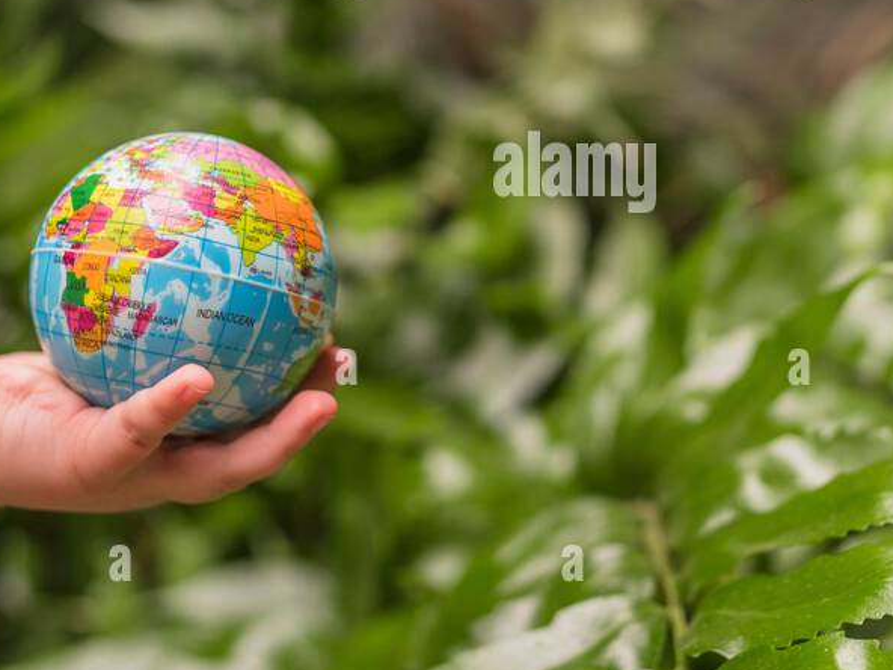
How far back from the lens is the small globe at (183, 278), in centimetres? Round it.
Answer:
40
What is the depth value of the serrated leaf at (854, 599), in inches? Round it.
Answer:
15
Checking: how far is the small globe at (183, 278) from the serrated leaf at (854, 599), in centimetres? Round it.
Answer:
18
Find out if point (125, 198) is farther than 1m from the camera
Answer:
No.
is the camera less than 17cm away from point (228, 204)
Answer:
No.
